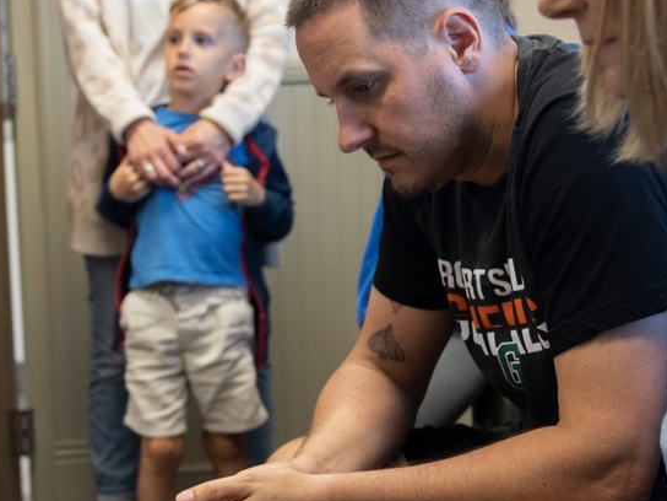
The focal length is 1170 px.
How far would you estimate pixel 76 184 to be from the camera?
230 cm

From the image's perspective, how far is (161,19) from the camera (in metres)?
2.20

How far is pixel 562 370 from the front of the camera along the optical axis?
1.11m

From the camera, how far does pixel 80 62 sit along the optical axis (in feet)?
7.11

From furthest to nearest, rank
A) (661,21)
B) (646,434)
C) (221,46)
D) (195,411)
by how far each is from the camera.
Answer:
(195,411) > (221,46) > (646,434) > (661,21)

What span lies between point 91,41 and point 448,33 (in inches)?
42.6

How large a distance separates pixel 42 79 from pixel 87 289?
461 millimetres

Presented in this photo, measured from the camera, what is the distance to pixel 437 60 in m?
1.25

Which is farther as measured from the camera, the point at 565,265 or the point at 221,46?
the point at 221,46

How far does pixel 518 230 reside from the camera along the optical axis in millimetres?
1182

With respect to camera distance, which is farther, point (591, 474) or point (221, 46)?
point (221, 46)

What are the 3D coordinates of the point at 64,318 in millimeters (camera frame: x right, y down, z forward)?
(-591, 149, 2541)

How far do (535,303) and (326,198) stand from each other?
1412 millimetres

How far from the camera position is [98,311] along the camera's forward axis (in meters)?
2.32

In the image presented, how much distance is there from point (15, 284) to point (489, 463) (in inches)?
120

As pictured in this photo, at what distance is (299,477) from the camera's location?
1174mm

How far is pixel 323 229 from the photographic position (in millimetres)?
2603

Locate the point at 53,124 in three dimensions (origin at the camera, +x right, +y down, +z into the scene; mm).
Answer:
(-599, -269, 2475)

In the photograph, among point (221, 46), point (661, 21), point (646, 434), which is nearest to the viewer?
point (661, 21)

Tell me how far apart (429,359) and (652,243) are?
0.41 meters

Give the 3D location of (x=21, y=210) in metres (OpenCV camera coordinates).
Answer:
(-0.68, -0.09, 2.52)

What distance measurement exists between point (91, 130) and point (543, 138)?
132 centimetres
